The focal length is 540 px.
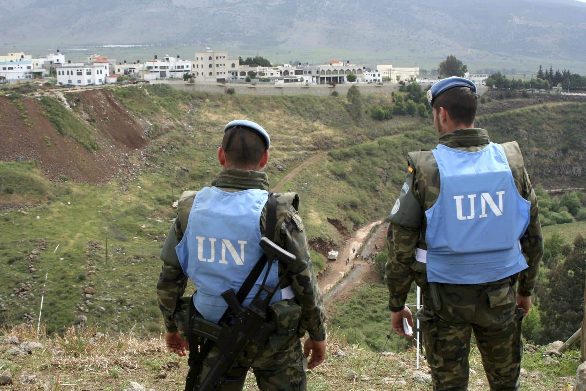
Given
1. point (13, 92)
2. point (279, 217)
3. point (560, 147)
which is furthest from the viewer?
point (560, 147)

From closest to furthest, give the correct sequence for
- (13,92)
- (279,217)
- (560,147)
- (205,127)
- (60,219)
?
(279,217) → (60,219) → (13,92) → (205,127) → (560,147)

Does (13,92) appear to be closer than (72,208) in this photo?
No

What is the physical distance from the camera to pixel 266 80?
1911 inches

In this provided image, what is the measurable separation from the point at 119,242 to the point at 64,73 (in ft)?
86.2

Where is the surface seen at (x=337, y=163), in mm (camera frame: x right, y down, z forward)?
(2946, -2082, 35781)

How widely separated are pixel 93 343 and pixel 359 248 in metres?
23.1

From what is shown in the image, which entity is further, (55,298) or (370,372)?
(55,298)

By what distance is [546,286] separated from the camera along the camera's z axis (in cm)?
1653

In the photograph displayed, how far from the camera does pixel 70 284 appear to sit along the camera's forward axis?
603 inches

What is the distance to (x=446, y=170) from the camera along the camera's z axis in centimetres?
286

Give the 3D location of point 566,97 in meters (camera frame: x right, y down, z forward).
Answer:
(26.78, -9.59, 53.09)

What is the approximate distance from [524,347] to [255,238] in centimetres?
397

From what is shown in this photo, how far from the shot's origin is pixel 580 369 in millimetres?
3539

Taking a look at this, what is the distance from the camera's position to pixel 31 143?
24469 millimetres

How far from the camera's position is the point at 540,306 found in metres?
15.3

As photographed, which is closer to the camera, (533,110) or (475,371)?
(475,371)

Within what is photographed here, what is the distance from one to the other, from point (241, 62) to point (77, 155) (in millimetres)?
33044

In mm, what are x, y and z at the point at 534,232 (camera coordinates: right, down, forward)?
(1340, 207, 3008)

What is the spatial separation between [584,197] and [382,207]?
55.4 ft

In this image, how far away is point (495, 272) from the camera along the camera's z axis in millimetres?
2846

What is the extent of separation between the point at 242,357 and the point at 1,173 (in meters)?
21.7

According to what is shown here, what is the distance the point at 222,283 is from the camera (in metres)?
2.71
